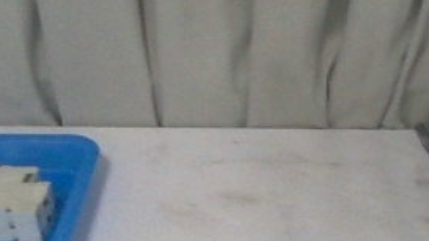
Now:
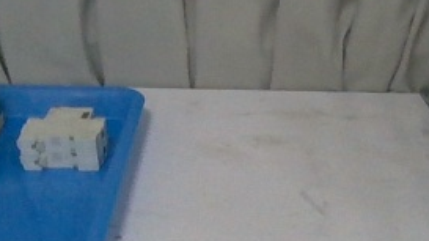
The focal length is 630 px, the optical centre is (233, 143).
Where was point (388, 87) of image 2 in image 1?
[380, 123]
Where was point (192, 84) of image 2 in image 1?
[159, 122]
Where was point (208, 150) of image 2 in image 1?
[170, 212]
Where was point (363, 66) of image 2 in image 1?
[351, 104]
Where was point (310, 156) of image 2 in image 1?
[286, 220]
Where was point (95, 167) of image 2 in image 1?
out of view
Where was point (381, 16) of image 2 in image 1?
[369, 49]
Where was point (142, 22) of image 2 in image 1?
[97, 60]
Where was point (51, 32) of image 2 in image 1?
out of view
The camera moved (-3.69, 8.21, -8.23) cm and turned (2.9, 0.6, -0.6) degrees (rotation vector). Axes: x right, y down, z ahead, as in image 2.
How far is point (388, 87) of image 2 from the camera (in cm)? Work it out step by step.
Same point in image 1: (380, 123)
Lens distortion: small
Corrected for the turn = (380, 123) rotated by (-2.9, -0.6, 0.6) degrees = (373, 156)
Shift in y = 156 − 87 = 69 px
Pixels from centre = 156 − 143 = 13 px
Depth = (focal length × move down − pixels from centre × move ahead) ÷ shift = (630 × 8.21 − 13 × (-8.23)) ÷ 69 = (5172.3 − (-106.99)) ÷ 69 = 5279.29 ÷ 69 = 76.5 cm
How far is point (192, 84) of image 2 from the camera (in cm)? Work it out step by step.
Same point in image 1: (159, 122)
Lens distortion: small
Corrected for the turn = (159, 122) rotated by (-2.9, -0.6, 0.6) degrees = (152, 153)
Shift in y = 153 − 84 = 69 px
Pixels from centre = 153 − 143 = 10 px
Depth = (focal length × move down − pixels from centre × move ahead) ÷ shift = (630 × 8.21 − 10 × (-8.23)) ÷ 69 = (5172.3 − (-82.3)) ÷ 69 = 5254.6 ÷ 69 = 76.2 cm
